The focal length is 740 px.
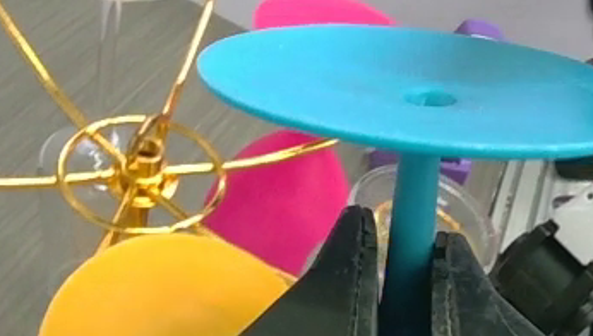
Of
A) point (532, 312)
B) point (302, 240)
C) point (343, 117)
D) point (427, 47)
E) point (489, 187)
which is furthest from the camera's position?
point (489, 187)

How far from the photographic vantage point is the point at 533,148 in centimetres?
9.3

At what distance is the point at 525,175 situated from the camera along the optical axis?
0.857 m

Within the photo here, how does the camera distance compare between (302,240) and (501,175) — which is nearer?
(302,240)

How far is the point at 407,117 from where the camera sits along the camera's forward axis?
0.104 metres

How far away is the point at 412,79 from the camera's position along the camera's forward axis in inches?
4.95

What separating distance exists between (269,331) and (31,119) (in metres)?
0.671

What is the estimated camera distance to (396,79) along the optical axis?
0.410 feet

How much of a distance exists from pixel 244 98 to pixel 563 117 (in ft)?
0.157

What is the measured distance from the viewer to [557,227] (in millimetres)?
559

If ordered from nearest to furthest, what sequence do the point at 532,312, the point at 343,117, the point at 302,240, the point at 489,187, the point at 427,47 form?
the point at 343,117, the point at 427,47, the point at 302,240, the point at 532,312, the point at 489,187

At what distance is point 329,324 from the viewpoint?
0.299 ft

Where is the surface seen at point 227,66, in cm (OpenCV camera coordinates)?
(-1.0, -1.6, 11.8)

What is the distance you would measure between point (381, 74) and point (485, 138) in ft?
0.118

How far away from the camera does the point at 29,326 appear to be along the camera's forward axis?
57.9cm

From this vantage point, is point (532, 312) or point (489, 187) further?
point (489, 187)

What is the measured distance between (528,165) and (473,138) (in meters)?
0.816

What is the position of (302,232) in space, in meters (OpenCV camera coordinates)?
(0.005, 0.031, 0.366)

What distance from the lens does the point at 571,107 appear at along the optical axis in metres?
0.114

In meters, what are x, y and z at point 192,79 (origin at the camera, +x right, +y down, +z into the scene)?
(-0.105, -0.094, 0.812)

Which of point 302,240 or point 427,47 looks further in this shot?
point 302,240

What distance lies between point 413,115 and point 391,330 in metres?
0.037

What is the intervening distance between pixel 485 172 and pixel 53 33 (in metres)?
0.488
